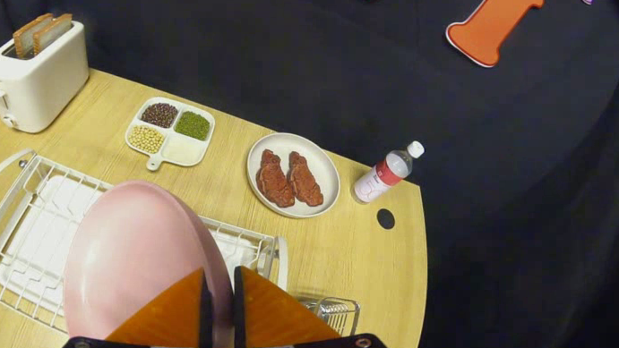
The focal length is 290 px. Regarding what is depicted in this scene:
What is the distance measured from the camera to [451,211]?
2.801 ft

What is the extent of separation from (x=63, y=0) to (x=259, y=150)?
2.168ft

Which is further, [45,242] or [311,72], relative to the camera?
[311,72]

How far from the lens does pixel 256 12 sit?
0.465 metres

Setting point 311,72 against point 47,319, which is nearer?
point 47,319

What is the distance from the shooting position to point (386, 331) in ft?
1.546

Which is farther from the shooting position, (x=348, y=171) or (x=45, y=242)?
(x=348, y=171)

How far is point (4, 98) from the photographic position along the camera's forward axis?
0.250m

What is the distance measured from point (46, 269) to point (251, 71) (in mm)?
567

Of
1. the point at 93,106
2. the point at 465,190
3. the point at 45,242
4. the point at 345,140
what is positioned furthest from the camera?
the point at 465,190

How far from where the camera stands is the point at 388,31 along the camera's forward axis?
1.561 ft

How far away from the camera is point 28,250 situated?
0.825ft

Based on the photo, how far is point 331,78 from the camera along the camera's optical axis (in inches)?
22.66

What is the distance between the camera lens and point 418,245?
638 millimetres

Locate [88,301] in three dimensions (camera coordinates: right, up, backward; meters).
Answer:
(-0.166, -0.129, -0.167)

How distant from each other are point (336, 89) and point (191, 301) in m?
0.569

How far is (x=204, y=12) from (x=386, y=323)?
0.770m

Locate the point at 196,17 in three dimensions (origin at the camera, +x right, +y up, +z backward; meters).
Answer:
(-0.202, 0.358, -0.471)

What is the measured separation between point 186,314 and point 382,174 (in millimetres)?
493

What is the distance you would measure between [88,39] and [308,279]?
0.799 m

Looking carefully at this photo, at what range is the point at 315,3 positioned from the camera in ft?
1.454

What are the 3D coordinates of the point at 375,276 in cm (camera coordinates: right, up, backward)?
(14.0, -22.5, -53.1)

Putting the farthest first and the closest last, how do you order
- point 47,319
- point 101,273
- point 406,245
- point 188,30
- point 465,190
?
point 465,190 → point 406,245 → point 188,30 → point 47,319 → point 101,273
